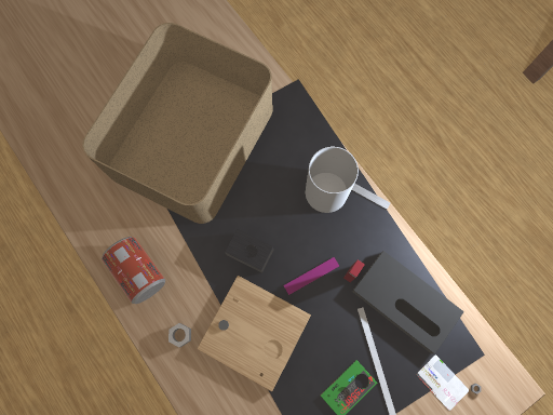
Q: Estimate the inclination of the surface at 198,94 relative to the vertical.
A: 90°
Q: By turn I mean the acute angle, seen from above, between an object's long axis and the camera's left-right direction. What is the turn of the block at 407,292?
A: 39°
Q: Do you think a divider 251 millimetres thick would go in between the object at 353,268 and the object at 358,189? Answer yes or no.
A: no
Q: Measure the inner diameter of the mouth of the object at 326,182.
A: 85 millimetres
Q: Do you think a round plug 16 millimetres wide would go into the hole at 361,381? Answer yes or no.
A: yes
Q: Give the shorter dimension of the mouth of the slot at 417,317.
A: 24 millimetres
